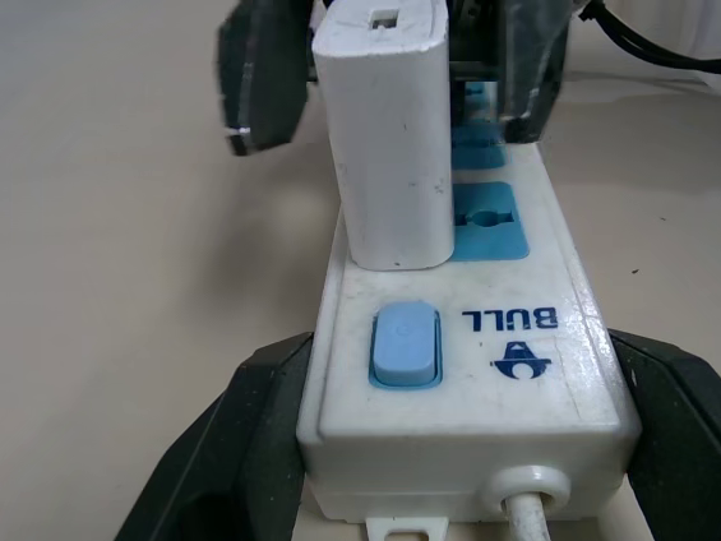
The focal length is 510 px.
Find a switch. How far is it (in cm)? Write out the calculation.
Pixel: (403, 354)
Opposite edges: (374, 344), (437, 344)
Span in pixels = 437 − 374 = 63 px
True span ≈ 1.1 cm
Depth = focal length × true span ÷ span in pixels = 510 × 1.1 ÷ 63 = 8.9 cm
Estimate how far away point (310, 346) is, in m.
0.100
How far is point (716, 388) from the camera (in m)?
0.072
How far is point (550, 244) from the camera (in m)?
0.114
